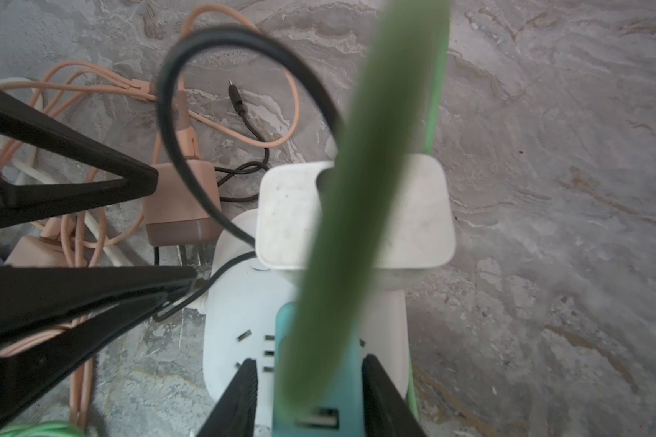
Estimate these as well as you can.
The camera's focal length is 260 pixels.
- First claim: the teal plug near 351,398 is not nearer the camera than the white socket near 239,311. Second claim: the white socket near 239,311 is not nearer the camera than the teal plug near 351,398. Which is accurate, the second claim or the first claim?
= the second claim
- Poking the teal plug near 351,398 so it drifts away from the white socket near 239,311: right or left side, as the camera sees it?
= left
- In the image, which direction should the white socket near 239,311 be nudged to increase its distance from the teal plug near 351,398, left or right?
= left
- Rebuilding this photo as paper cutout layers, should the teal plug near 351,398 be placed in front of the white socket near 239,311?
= yes
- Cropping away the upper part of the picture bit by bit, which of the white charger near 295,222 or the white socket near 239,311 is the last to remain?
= the white socket
